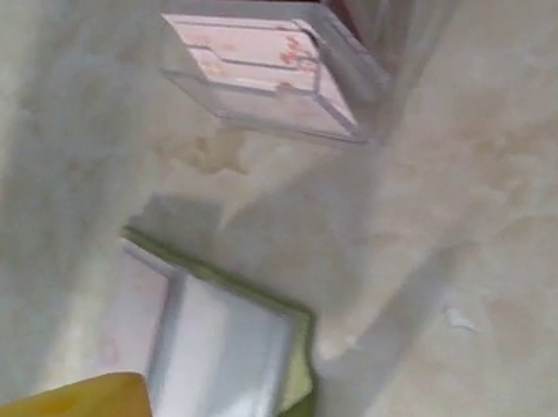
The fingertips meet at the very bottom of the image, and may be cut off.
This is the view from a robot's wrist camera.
The card holder @ (232, 393) sideways from the fingers: how far in mm? Roughly is fine. Write numbers in words. Left by sixty-five millimetres.
With 200 millimetres more along my pointing direction, would I still be short of the card holder @ (232, 393)? Nope.
